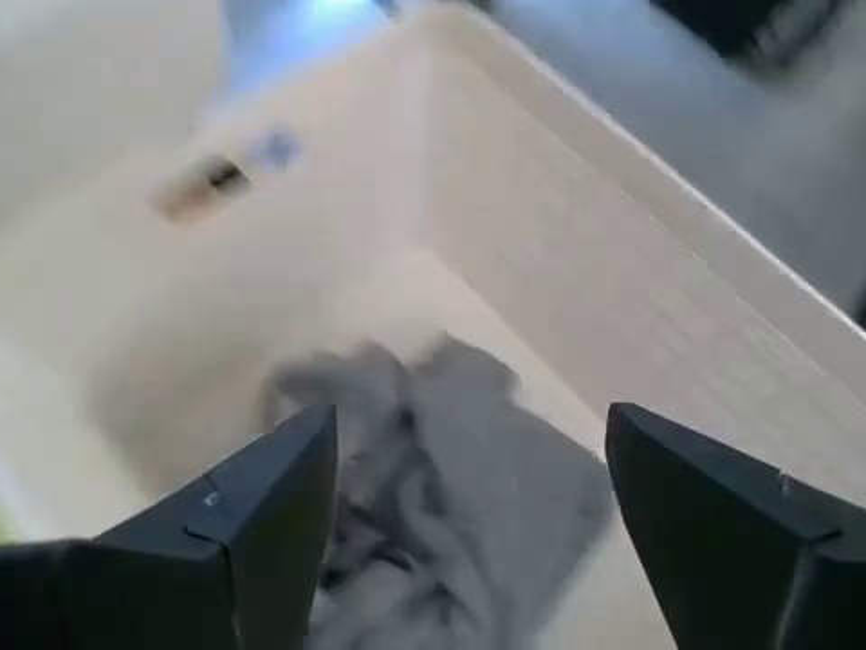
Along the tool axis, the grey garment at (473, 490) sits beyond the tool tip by 0.23 m.
